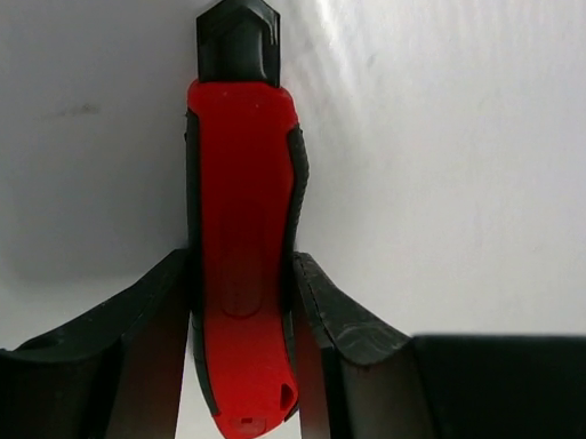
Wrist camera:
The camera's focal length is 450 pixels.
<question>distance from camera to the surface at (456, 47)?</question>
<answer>12.6 cm</answer>
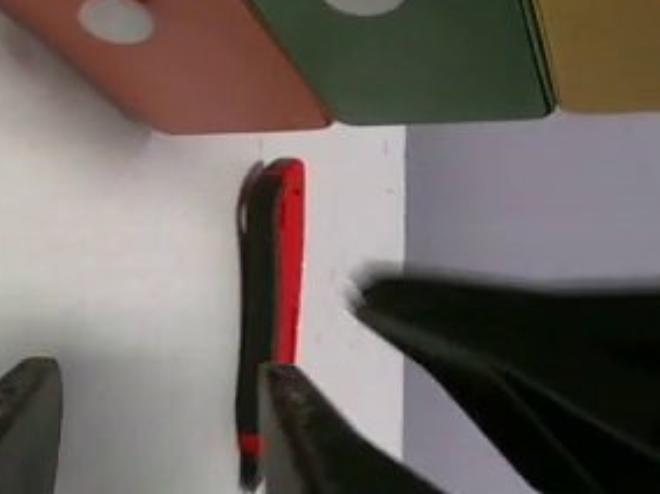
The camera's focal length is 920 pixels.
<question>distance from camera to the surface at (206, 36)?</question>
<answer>27.1 cm</answer>
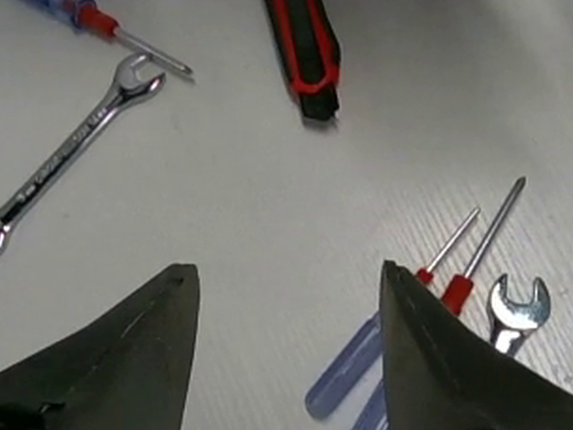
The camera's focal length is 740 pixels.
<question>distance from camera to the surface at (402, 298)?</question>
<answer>12.4 cm</answer>
